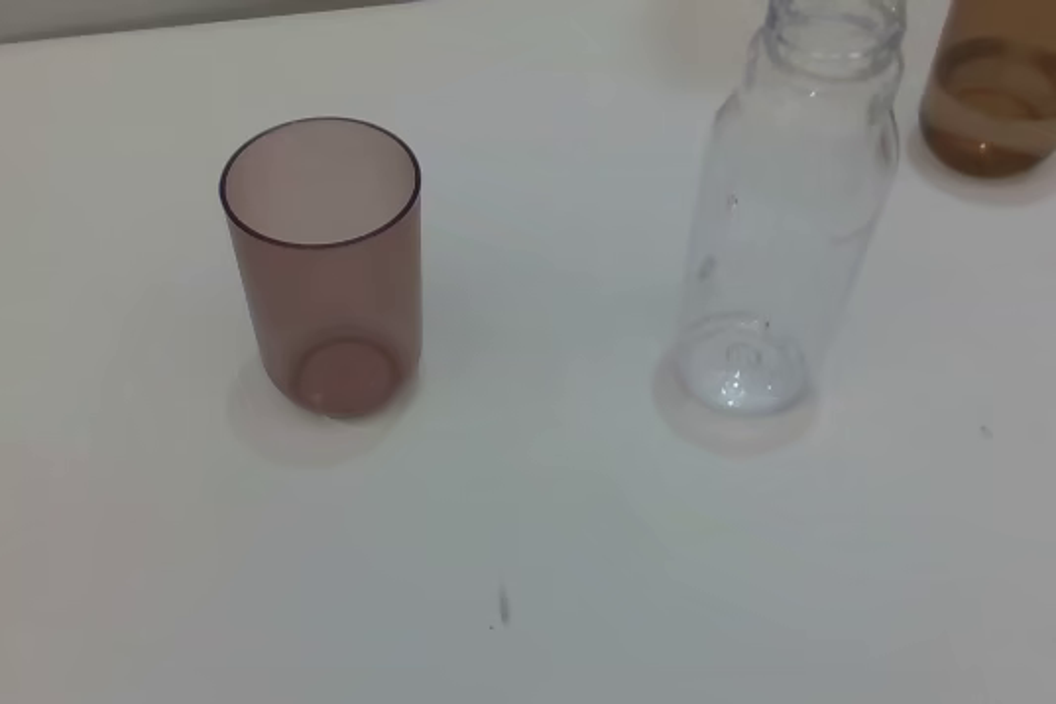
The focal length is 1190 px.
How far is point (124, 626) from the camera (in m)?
0.392
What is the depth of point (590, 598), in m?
0.391
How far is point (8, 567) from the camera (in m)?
0.409
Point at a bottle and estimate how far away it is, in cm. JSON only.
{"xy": [988, 109], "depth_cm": 50.0}
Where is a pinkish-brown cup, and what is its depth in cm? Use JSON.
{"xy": [319, 195], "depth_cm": 42.0}
